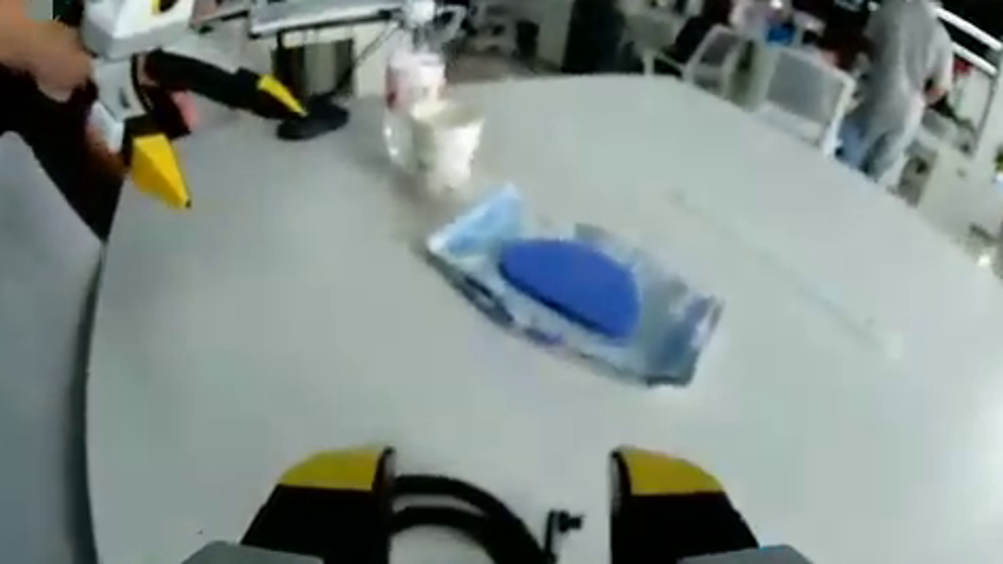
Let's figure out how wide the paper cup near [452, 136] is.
I'd put it at 5.7 cm.
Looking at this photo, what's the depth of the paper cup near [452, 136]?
Approximately 36.4 cm.
